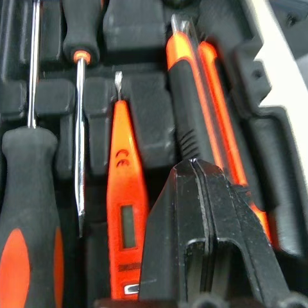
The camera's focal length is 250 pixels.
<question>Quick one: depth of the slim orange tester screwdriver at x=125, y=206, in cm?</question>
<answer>I'd estimate 10.5 cm.</answer>
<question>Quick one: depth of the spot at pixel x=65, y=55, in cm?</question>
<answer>I'd estimate 14.1 cm.</answer>
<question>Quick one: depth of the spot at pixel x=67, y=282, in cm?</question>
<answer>I'd estimate 10.4 cm.</answer>
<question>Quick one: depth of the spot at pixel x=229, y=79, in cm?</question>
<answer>I'd estimate 13.0 cm.</answer>
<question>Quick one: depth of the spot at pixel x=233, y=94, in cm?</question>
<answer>I'd estimate 12.8 cm.</answer>
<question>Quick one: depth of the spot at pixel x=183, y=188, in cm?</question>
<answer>I'd estimate 7.1 cm.</answer>
